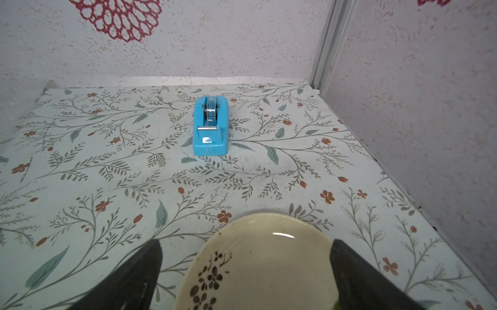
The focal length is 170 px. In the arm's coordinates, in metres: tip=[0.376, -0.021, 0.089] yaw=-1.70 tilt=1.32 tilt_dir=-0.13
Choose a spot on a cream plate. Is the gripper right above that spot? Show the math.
Cream plate: at (268, 268)
Where the gripper would land: (246, 291)
Offset right in the image ≈ 0.021 m
Offset up in the image ≈ 0.016 m
Image right, in the arm's axes = (cos(yaw), sin(yaw)) = (cos(-1.70), sin(-1.70)) = (-0.129, -0.992)
Image up, in the arm's axes = (-sin(yaw), cos(yaw)) = (0.992, -0.129)
Move = offset right × image right + offset up × image up = 0.021 × (-0.129, -0.992) + 0.016 × (0.992, -0.129) = (0.013, -0.023) m
Target = tip + move = (0.376, -0.021) + (0.013, -0.023) = (0.389, -0.044) m
Length of the move = √(0.013² + (-0.023)²) = 0.026 m
Lined up (within 0.02 m)? 0.026 ≥ 0.02, so no
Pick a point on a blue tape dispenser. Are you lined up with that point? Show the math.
Blue tape dispenser: at (211, 128)
Where the gripper would land: (246, 291)
Offset right in the image ≈ -0.049 m
Offset up in the image ≈ 0.159 m
Image right, in the arm's axes = (cos(yaw), sin(yaw)) = (cos(-1.70), sin(-1.70)) = (-0.129, -0.992)
Image up, in the arm's axes = (-sin(yaw), cos(yaw)) = (0.992, -0.129)
Move = offset right × image right + offset up × image up = -0.049 × (-0.129, -0.992) + 0.159 × (0.992, -0.129) = (0.164, 0.028) m
Target = tip + move = (0.376, -0.021) + (0.164, 0.028) = (0.540, 0.007) m
Length of the move = √(0.164² + 0.028²) = 0.166 m
Lined up (within 0.02 m)? 0.166 ≥ 0.02, so no
